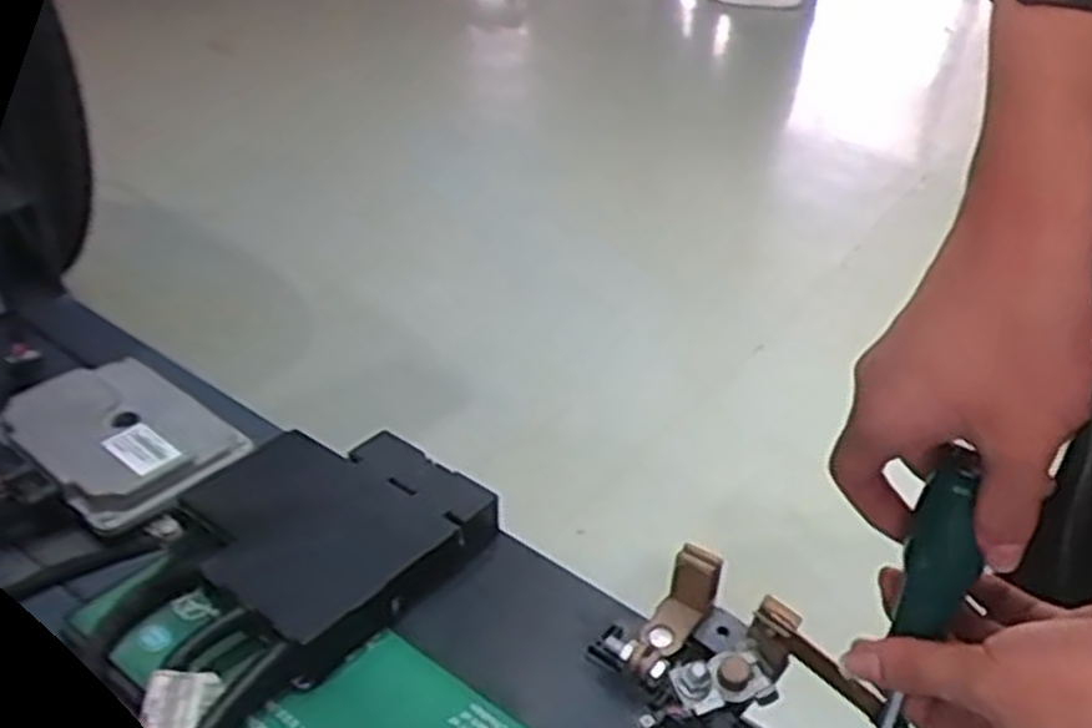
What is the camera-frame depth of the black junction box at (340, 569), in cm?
58.4
